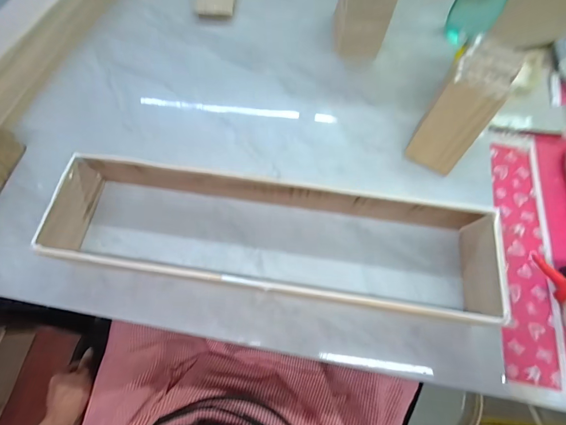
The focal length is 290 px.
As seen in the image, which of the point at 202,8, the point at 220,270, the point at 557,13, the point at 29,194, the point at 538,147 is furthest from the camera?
the point at 557,13

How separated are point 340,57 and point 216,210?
361mm

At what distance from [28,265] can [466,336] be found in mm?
609

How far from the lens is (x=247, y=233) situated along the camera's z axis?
0.428 metres

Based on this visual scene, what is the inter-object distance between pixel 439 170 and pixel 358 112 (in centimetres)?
16.1

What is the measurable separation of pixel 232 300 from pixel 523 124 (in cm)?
57.3

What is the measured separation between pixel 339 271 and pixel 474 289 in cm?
17.4

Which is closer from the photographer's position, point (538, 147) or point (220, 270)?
point (220, 270)

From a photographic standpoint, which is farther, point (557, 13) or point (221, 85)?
point (557, 13)

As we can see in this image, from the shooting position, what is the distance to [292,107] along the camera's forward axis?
509mm

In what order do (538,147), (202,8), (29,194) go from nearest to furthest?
(29,194)
(538,147)
(202,8)

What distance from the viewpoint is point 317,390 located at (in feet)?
1.435

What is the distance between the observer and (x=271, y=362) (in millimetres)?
474

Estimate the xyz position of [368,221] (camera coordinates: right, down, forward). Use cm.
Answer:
(12.5, 1.4, 42.8)

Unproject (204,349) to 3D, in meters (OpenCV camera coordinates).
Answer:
(-0.133, 0.231, 0.494)

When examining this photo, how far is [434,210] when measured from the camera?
14.87 inches

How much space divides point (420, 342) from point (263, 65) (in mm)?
516

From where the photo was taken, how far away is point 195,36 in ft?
1.880

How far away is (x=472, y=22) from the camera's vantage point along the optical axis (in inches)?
20.65

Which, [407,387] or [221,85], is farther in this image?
[221,85]

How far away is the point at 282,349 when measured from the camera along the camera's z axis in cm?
38.3

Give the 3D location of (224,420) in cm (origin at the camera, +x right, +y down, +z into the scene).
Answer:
(-6.8, 24.5, 34.4)

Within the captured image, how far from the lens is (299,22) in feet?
1.872
